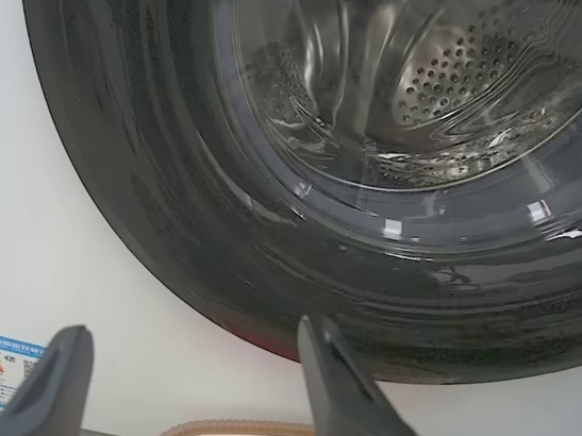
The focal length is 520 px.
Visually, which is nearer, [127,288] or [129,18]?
[129,18]

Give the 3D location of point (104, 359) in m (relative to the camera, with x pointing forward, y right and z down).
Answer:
(0.419, -0.157, 0.121)

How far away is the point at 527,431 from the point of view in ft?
1.568

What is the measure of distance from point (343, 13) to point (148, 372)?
314 millimetres

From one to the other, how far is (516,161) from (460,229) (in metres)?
0.056

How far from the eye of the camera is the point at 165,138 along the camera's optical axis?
0.297 m

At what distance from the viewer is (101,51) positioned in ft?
0.866

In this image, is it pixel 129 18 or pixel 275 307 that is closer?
pixel 129 18

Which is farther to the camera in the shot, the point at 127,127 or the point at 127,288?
the point at 127,288

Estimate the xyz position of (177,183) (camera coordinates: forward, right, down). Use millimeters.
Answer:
(308, -68, -21)

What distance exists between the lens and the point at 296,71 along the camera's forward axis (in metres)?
0.324

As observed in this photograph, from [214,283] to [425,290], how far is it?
0.456 feet

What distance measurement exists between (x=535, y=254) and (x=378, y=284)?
0.101 meters

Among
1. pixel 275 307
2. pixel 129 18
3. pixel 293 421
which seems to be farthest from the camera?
pixel 293 421

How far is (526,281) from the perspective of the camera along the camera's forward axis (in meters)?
0.357

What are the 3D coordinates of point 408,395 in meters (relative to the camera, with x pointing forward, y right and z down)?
(0.449, 0.097, 0.149)

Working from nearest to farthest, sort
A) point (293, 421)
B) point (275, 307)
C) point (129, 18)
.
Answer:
point (129, 18)
point (275, 307)
point (293, 421)

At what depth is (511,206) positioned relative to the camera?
37.6 centimetres

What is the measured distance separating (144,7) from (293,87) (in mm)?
104

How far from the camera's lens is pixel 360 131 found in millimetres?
348

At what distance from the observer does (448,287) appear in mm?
360

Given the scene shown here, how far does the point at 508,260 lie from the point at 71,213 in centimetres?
29.1

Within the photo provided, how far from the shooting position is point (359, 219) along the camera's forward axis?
1.230 ft
